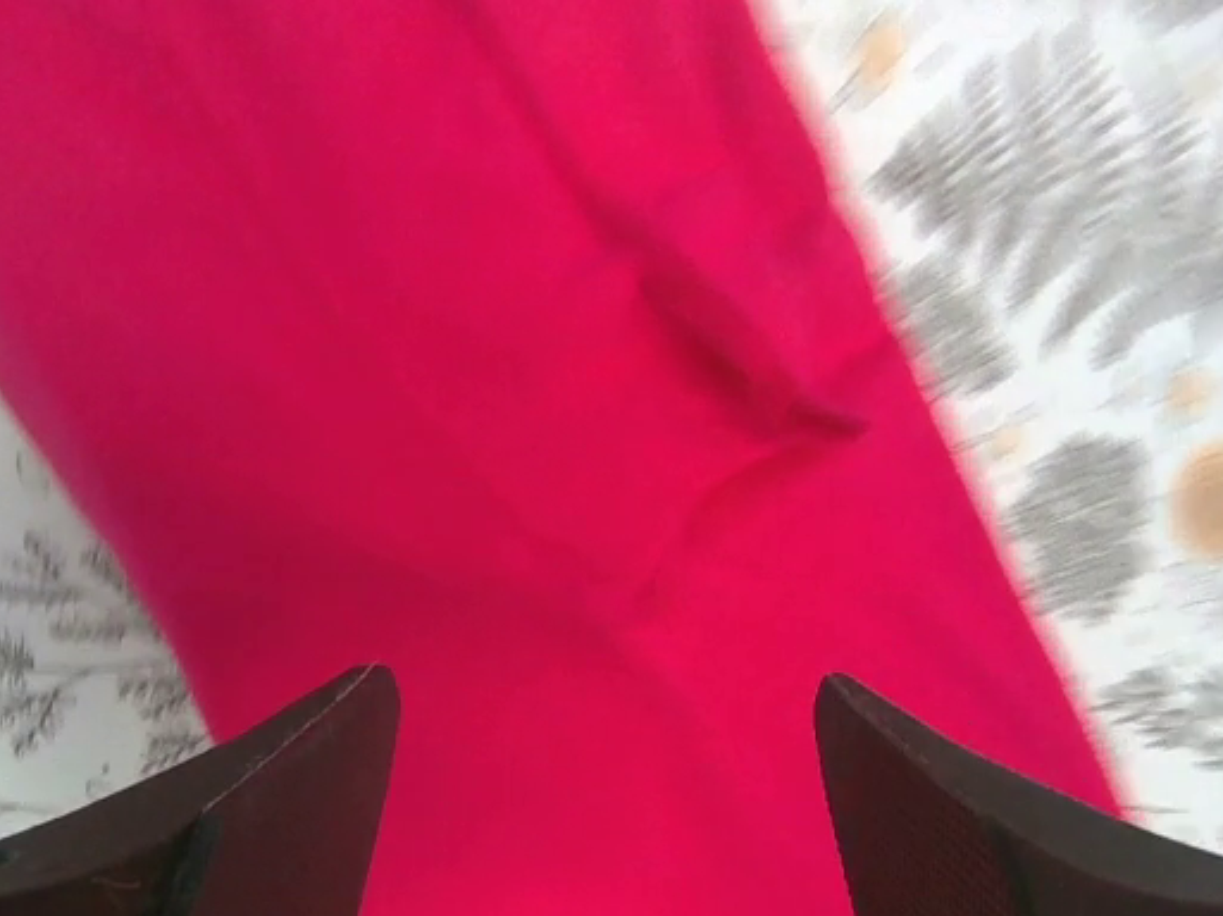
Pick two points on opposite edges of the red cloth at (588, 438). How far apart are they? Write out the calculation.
True size ≈ 21.4 cm
Endpoints: (198, 693), (859, 262)
Size in pixels = sqrt((859 - 198)^2 + (693 - 262)^2) = 789 px
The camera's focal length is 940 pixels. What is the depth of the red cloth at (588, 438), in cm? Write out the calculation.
Depth = focal length * true size / size in pixels = 940 * 21.4 / 789 = 25.5 cm
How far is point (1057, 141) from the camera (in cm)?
29.1
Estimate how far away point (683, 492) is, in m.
0.257
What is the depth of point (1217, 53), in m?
0.307
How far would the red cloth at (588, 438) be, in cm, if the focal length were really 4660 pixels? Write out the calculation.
Depth = focal length * true size / size in pixels = 4660 * 21.4 / 789 = 126.4 cm
